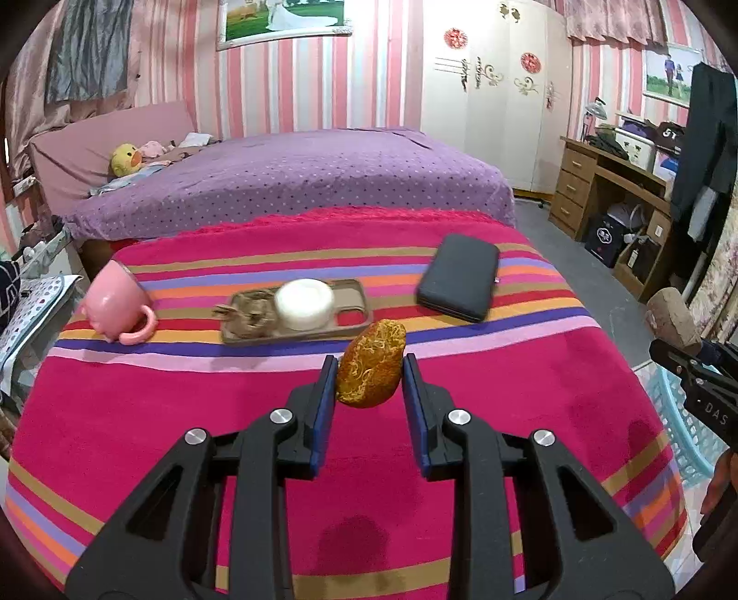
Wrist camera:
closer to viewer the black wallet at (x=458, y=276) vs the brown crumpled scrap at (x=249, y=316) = brown crumpled scrap
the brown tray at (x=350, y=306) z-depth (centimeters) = 28.9
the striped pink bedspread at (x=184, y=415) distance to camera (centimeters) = 18.0
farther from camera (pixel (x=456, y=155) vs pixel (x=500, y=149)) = pixel (x=500, y=149)
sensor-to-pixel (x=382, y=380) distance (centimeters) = 10.9
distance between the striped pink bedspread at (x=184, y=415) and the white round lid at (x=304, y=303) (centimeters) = 15.3
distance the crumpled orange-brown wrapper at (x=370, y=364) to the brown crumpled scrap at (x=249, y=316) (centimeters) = 16.0
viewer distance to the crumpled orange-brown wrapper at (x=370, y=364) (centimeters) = 11.2
